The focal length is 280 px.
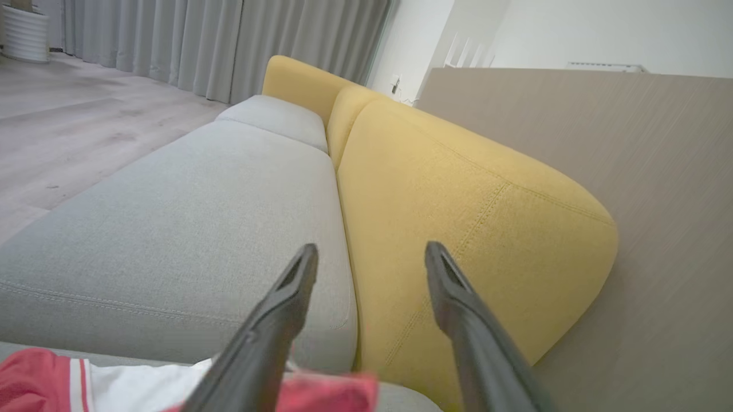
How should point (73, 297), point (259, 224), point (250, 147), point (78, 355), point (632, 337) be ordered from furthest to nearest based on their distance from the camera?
point (250, 147) → point (259, 224) → point (632, 337) → point (73, 297) → point (78, 355)

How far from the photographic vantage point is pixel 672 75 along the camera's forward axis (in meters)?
0.422

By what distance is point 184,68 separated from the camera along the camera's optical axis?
9.179 feet

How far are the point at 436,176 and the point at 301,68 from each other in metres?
2.246

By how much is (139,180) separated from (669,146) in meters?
0.956

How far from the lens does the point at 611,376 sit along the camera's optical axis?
0.417 metres

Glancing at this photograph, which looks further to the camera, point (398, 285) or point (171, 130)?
point (171, 130)

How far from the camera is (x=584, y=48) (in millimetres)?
910

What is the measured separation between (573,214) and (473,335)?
1.292 ft

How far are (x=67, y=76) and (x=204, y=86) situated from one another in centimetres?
110.2

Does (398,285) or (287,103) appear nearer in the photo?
(398,285)

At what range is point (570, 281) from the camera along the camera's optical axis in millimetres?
400

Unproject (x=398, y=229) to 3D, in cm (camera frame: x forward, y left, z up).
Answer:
(50.7, -5.6, 0.1)

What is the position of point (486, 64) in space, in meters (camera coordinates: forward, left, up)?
(1.418, -0.607, 0.841)

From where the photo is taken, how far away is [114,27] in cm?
253.5

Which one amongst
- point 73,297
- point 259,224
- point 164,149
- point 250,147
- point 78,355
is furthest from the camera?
point 250,147

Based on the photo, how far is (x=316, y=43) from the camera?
288.3cm

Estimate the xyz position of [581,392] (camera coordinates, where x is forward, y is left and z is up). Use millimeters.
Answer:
(448, -351, -268)

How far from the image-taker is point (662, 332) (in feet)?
1.223

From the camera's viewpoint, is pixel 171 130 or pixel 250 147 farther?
pixel 171 130

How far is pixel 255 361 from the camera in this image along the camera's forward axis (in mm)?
65

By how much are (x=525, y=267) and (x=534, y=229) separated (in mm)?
53

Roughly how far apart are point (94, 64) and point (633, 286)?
4.148m
